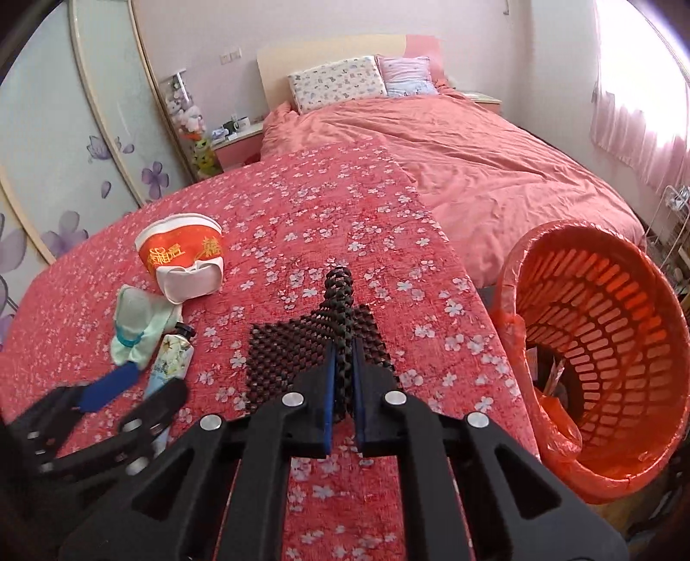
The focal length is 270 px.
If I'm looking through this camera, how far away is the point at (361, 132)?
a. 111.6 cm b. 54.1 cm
a
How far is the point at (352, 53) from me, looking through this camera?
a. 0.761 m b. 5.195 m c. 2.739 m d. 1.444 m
d
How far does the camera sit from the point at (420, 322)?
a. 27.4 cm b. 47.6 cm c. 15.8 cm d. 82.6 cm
c
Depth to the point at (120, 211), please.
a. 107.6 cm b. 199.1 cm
a
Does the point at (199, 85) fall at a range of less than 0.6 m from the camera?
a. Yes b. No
b
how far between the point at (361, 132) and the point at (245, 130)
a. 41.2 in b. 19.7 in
a
